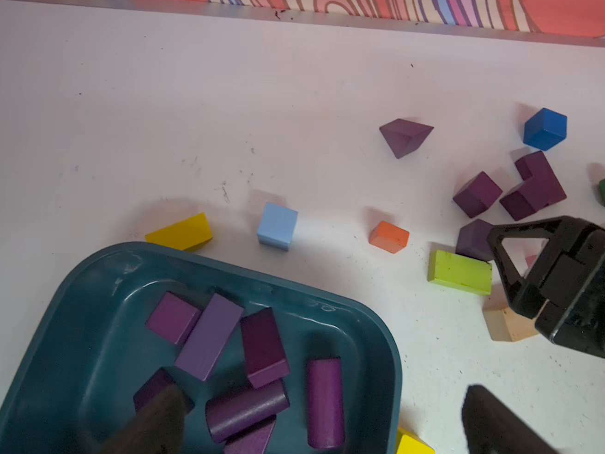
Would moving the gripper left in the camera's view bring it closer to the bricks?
yes
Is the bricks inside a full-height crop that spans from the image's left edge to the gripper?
yes
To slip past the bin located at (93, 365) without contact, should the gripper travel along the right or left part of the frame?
right
